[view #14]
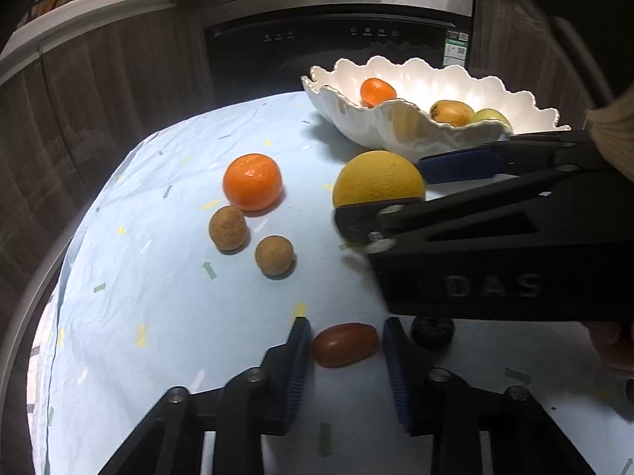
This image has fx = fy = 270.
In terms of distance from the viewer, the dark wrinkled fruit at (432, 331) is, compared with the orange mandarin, closer.
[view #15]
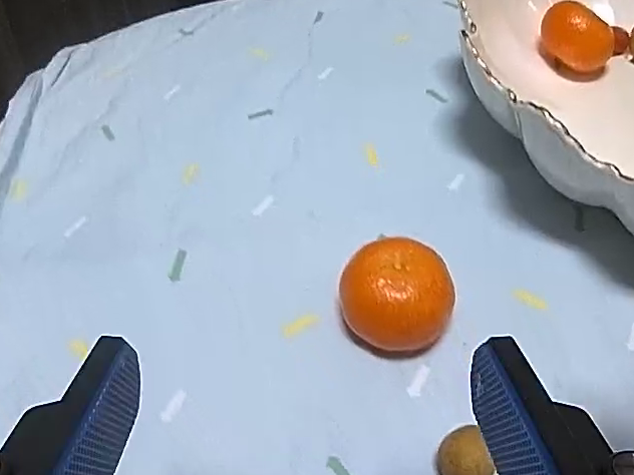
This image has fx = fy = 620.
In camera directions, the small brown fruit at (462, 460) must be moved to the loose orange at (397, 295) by 0.019 m to the left, 0.052 m up and 0.034 m forward.
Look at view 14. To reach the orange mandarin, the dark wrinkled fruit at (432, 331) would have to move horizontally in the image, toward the left.
